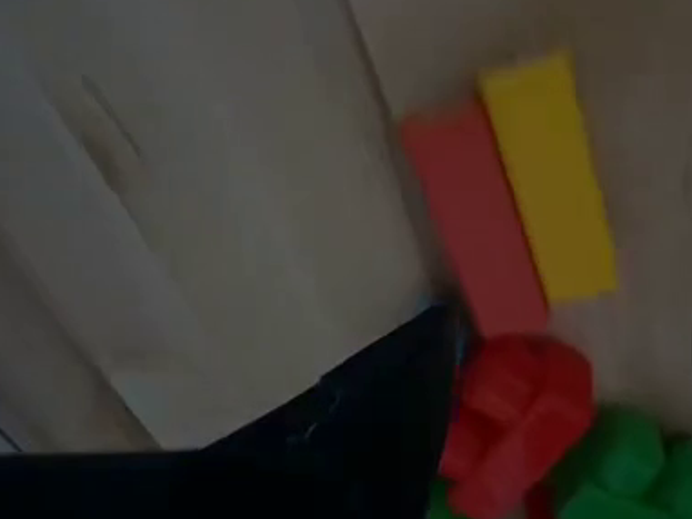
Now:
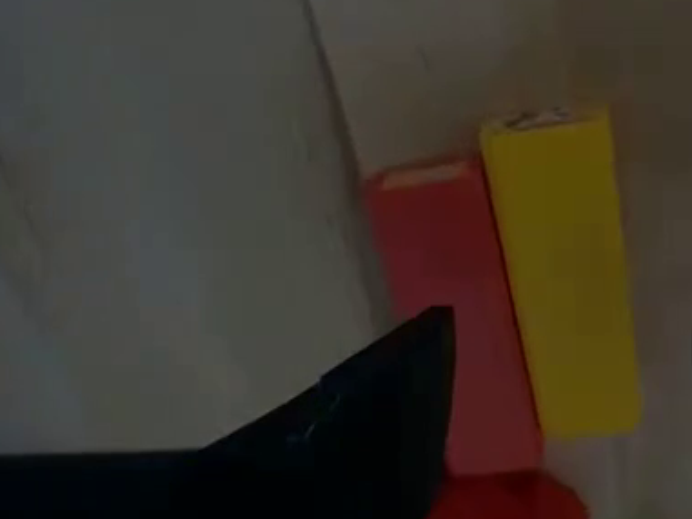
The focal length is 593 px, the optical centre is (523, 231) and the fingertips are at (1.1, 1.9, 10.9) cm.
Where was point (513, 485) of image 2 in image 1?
[529, 345]
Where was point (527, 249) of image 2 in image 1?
[522, 164]
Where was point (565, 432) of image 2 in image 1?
[564, 296]
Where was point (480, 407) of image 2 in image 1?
[498, 283]
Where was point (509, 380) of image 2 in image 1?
[518, 260]
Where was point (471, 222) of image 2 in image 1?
[478, 146]
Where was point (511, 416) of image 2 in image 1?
[522, 288]
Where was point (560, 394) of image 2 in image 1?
[557, 267]
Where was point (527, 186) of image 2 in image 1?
[517, 115]
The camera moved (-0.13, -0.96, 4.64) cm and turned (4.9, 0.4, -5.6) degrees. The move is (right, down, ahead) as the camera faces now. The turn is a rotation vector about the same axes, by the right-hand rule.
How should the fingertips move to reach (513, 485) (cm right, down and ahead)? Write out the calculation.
Match in image 1: (529, 345)
Lens distortion: small
Without the rotation = (529, 345) rotated by (-4.9, -0.4, 5.6) degrees = (511, 398)
Shift in y = 398 - 485 = -87 px
Pixels from centre = 398 - 231 = 167 px
Depth = (focal length × move down - pixels from centre × move ahead) / shift = (593 × (-0.96) - 167 × 4.64) / (-87) = (-569.28 - 774.88) / (-87) = -1344.16 / (-87) = 15.5 cm
Right of the camera = (x - centre x) × depth / focal length = (513 - 523) × 15.5 / 593 = -0.3 cm
Down from the camera = (y - centre y) × depth / focal length = (485 - 231) × 15.5 / 593 = 6.6 cm
From the fingertips = (right, down, depth) - fingertips = (-0.3, 6.6, 15.5) - (1.1, 1.9, 10.9) = (-1.4, 4.7, 4.6) cm
Between the fingers? no
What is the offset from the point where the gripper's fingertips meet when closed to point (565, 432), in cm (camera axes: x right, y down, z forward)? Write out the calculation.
Match in image 1: (564, 296)
Lens distortion: small
Without the rotation = (564, 296) rotated by (-4.9, -0.4, 5.6) degrees = (551, 351)
Shift in y = 351 - 432 = -81 px
Pixels from centre = 351 - 231 = 120 px
Depth = (focal length × move down - pixels from centre × move ahead) / shift = (593 × (-0.96) - 120 × 4.64) / (-81) = (-569.28 - 556.8) / (-81) = -1126.08 / (-81) = 13.9 cm
Right of the camera = (x - centre x) × depth / focal length = (565 - 523) × 13.9 / 593 = 1.0 cm
Down from the camera = (y - centre y) × depth / focal length = (432 - 231) × 13.9 / 593 = 4.7 cm
From the fingertips = (right, down, depth) - fingertips = (1.0, 4.7, 13.9) - (1.1, 1.9, 10.9) = (-0.1, 2.8, 3.0) cm
Between the fingers? no
